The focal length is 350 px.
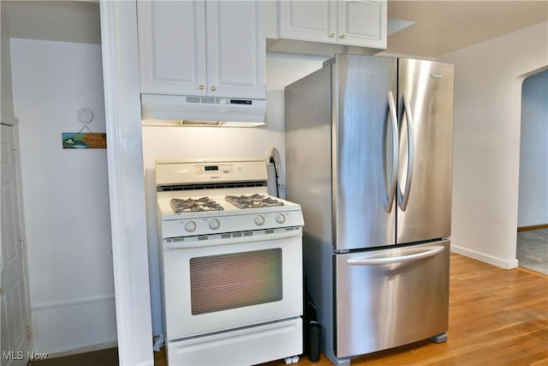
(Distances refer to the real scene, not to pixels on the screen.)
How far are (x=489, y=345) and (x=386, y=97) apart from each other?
5.87 ft

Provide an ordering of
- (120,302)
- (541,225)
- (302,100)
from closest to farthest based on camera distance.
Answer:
(120,302) < (302,100) < (541,225)

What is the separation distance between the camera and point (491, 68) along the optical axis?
12.2 ft

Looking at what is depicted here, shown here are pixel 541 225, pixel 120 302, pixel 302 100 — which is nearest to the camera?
pixel 120 302

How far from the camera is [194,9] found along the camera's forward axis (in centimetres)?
197

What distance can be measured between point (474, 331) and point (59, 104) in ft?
11.2

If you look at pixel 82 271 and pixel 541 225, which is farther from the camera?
pixel 541 225

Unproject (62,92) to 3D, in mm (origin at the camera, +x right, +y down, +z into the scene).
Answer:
(-1512, -650, 2473)

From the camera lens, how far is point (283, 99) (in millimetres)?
2721

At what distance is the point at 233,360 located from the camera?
1.97 m

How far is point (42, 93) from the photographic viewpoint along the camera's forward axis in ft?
7.95

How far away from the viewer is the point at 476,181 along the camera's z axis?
13.0 feet

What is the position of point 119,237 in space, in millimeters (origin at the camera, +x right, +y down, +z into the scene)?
(-864, 301, 1929)

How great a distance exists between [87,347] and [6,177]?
1355 mm

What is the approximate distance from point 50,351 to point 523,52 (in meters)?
4.86

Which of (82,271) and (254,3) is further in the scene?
(82,271)

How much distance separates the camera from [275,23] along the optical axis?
2219mm

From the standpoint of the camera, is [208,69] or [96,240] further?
[96,240]

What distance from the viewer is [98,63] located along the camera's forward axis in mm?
2539

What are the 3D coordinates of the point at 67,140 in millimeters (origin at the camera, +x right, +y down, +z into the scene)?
(-1494, -309, 2494)

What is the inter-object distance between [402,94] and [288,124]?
0.90 metres

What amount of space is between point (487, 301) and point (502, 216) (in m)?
1.16

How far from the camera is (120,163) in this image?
6.20ft
